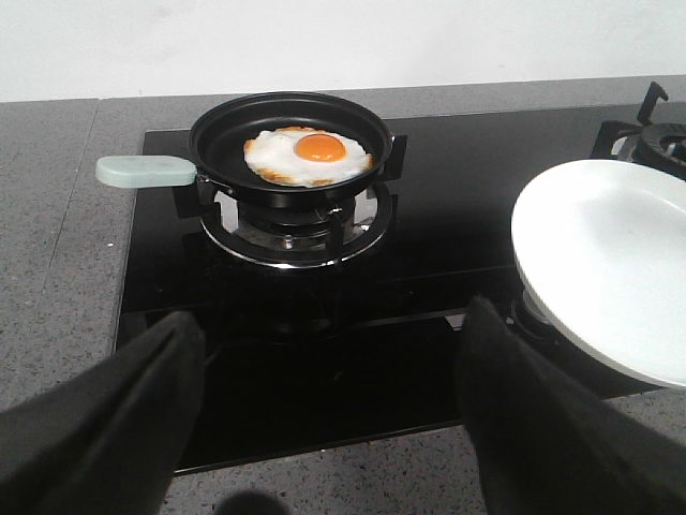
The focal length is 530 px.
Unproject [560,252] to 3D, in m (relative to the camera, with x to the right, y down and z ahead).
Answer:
(0.147, 0.011, 0.362)

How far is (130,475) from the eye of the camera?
0.084 metres

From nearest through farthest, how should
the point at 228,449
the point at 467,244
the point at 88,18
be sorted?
1. the point at 228,449
2. the point at 467,244
3. the point at 88,18

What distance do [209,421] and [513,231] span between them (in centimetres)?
23.4

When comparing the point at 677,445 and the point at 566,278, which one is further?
the point at 566,278

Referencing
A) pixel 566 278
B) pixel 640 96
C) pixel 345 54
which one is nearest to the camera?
pixel 566 278

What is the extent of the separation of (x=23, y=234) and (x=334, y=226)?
0.907ft

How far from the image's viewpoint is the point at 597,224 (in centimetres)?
38.3

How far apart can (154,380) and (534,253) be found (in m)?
0.310

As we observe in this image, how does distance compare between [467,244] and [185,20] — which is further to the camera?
[185,20]

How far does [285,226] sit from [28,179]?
276mm

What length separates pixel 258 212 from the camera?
1.482 feet

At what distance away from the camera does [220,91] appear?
27.47 inches

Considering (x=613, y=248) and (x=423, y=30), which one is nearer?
(x=613, y=248)

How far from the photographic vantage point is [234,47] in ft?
2.182

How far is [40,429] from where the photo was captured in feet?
0.225

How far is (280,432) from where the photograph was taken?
324mm

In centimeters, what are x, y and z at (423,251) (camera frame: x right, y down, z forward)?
(7.0, 1.4, 46.3)

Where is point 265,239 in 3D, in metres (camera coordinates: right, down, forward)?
(-0.066, 0.003, 0.447)

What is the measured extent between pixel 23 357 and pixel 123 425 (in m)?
0.341

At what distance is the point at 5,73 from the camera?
2.052ft

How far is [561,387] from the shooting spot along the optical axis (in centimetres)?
8.3

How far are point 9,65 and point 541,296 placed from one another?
63.5 centimetres
